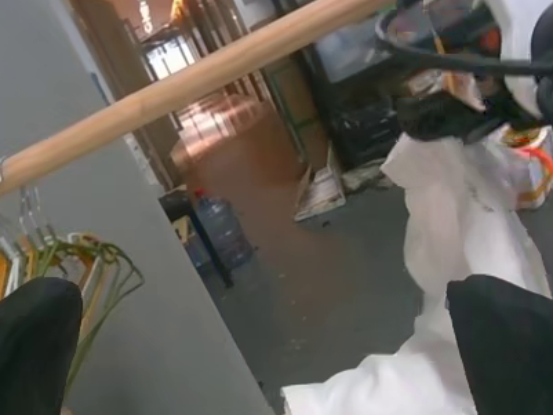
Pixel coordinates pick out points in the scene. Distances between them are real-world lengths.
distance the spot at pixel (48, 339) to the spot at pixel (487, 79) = 26.5 cm
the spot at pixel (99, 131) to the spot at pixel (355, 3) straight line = 19.9 cm
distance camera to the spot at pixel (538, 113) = 27.0 cm
